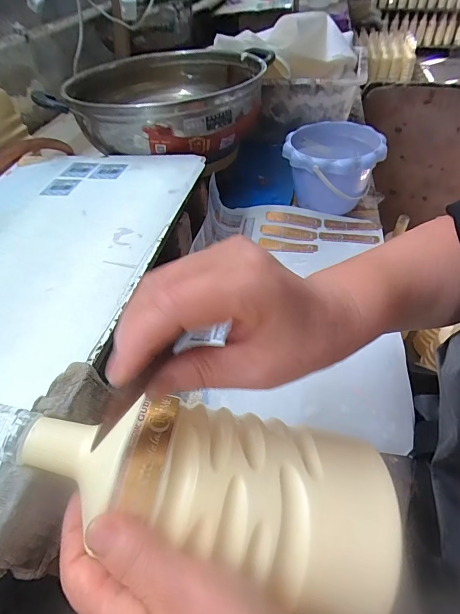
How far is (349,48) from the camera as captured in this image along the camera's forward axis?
2.791 feet

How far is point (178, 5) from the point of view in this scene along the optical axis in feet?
3.331

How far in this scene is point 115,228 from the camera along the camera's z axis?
406 millimetres

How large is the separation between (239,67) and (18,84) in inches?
26.18

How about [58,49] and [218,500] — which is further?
[58,49]

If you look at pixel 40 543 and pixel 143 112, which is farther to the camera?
pixel 143 112

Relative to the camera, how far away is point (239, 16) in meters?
1.787

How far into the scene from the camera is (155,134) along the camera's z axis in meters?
0.499

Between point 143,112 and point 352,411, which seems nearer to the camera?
point 352,411

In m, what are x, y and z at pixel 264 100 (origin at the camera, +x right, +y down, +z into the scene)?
(0.072, -0.426, 0.732)

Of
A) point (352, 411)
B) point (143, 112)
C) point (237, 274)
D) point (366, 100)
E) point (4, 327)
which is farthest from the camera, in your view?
point (366, 100)

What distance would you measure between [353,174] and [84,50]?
108.1cm

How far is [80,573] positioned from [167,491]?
5.6 centimetres

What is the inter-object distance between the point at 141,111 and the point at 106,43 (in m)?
0.837

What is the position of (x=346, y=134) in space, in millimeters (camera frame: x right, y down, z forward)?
(195, -291, 598)

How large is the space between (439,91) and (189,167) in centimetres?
108.8

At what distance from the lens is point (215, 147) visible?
561 millimetres

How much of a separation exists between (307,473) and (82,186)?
0.454 meters

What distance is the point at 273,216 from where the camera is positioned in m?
0.593

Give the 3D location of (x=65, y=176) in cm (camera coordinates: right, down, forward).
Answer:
(-23.7, -18.7, 51.1)

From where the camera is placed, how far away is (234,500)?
19.0cm

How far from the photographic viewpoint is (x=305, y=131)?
0.599m

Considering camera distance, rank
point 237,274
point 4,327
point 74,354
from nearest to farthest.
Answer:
1. point 237,274
2. point 74,354
3. point 4,327
